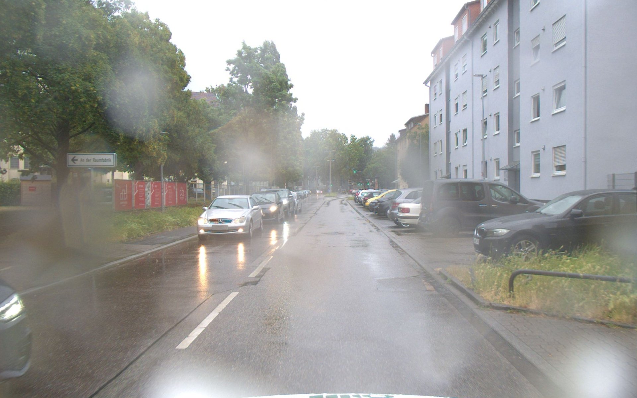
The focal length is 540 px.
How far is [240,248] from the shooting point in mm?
17028

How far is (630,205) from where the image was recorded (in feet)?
37.8

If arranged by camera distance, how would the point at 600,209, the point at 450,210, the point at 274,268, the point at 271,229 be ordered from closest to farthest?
the point at 274,268 < the point at 600,209 < the point at 450,210 < the point at 271,229

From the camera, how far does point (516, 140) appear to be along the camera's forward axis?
31.4 m

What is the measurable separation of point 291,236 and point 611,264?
423 inches

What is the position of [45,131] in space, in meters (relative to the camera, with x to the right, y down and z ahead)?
(-8.31, -1.83, 16.02)

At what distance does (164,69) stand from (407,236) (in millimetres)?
15808

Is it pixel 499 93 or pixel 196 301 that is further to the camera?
pixel 499 93

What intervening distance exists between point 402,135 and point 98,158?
6589 centimetres

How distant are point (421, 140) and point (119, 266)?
5058 centimetres

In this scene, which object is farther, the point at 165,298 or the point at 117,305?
the point at 117,305

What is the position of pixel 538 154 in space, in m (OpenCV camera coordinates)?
(11.05, -2.02, 27.52)

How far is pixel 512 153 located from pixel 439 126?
2135cm

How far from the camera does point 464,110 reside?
140 feet

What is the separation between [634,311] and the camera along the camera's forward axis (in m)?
5.94

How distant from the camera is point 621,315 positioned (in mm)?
5938

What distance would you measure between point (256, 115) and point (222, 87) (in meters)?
3.63

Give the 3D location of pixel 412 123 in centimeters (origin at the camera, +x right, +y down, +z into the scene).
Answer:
(1298, -1008, 7807)

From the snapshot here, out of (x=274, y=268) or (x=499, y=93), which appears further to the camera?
(x=499, y=93)

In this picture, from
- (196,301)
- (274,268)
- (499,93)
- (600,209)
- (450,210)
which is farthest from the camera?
(499,93)

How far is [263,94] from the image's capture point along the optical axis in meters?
36.6

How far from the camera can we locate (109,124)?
60.7 feet

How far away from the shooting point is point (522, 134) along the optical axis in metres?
29.4
